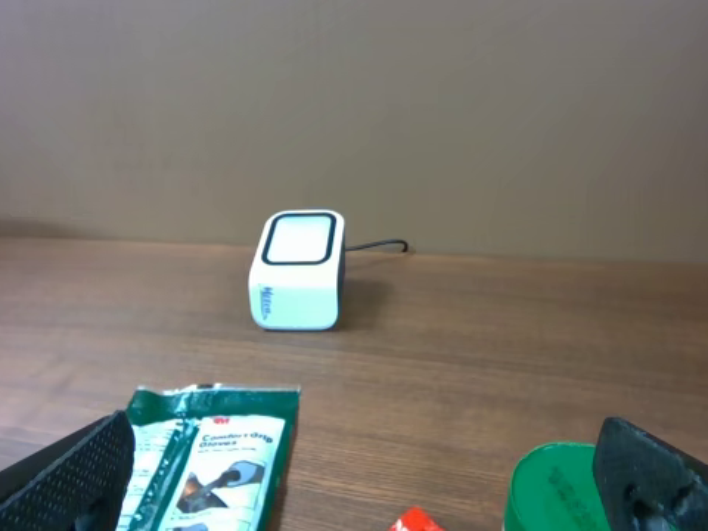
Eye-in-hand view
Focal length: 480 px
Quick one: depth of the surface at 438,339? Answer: about 45.4 centimeters
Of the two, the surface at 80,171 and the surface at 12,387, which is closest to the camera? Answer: the surface at 12,387
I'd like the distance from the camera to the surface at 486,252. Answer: about 61.9 centimeters
